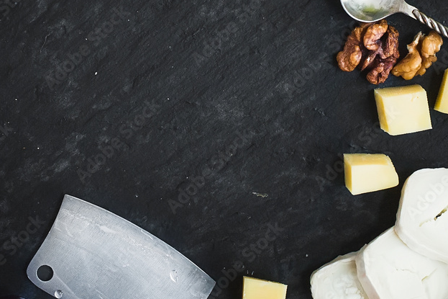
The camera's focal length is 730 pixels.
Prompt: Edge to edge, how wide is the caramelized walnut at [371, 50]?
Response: about 2.6 cm

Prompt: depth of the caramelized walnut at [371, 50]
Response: about 33.0 cm

